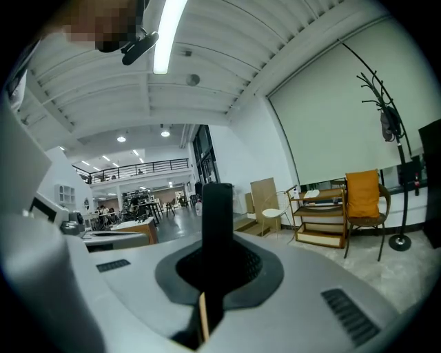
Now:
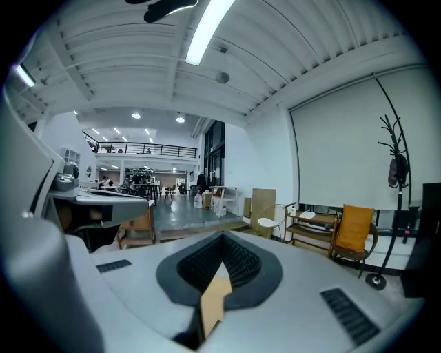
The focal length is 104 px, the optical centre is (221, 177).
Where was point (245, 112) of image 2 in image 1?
[225, 110]
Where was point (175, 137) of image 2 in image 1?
[164, 152]
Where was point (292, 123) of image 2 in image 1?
[273, 109]
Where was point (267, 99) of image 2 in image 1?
[243, 92]
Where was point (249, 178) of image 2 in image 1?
[245, 174]
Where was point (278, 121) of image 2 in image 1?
[259, 111]
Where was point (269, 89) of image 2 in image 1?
[243, 81]
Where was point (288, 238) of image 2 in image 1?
[298, 223]
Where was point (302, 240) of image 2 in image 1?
[313, 222]
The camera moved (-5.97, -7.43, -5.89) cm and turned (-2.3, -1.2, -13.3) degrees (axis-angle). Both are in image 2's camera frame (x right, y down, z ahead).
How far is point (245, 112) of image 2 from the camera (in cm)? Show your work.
Same point in image 1: (225, 110)
Lens distortion: too large to triangulate
Depth: about 244.5 cm
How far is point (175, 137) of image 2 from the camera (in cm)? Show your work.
Same point in image 1: (164, 152)
Lens distortion: too large to triangulate
Depth: about 588.9 cm
